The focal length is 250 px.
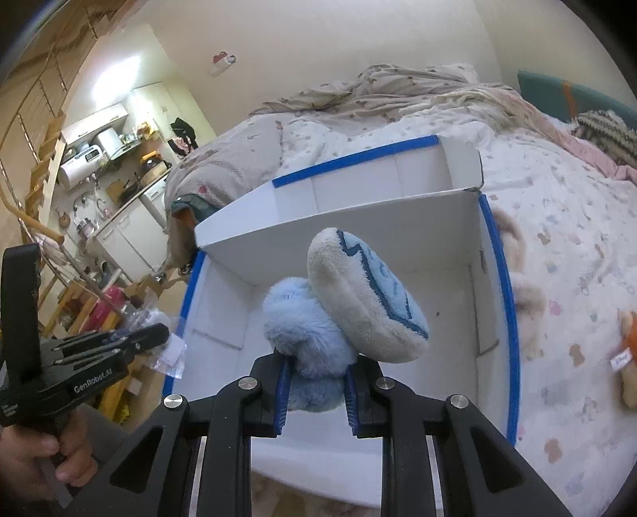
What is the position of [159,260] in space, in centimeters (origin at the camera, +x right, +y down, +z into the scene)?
(-177.8, -17.3, 235.3)

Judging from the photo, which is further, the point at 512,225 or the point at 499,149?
the point at 499,149

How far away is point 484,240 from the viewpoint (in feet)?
0.527

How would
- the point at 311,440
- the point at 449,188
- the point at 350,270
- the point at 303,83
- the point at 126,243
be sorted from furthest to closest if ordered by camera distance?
1. the point at 126,243
2. the point at 303,83
3. the point at 449,188
4. the point at 311,440
5. the point at 350,270

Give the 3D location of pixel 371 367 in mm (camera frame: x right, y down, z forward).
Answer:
(21, 36, 89)

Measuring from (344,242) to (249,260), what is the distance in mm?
250

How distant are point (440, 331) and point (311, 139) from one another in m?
0.890

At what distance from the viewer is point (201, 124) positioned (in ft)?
9.487

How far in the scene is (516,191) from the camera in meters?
0.374

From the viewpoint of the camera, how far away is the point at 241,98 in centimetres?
132.0

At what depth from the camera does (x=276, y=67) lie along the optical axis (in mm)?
1144

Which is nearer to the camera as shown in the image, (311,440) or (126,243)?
(311,440)

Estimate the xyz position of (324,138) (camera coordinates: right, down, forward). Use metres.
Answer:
(0.032, -0.574, 0.908)

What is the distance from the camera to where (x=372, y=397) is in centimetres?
7.5

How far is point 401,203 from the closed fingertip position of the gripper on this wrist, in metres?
0.138

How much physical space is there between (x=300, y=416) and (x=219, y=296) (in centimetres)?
19.8

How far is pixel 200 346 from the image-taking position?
0.942 feet

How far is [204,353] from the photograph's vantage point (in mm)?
292

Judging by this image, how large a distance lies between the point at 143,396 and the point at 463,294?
170.0 centimetres

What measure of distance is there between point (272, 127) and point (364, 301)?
1.124 meters

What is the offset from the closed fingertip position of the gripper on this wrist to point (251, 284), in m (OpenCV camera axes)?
(-0.109, -0.022, 0.267)

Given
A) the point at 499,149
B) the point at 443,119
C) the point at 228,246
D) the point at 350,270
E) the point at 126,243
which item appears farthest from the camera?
the point at 126,243

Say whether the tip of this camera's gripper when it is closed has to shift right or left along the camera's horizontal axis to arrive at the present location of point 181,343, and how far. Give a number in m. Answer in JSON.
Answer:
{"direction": "left", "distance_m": 0.130}

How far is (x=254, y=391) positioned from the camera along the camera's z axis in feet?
0.243

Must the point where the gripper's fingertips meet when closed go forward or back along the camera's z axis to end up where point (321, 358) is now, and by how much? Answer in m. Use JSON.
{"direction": "back", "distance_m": 0.040}

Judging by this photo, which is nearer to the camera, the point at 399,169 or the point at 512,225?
the point at 512,225
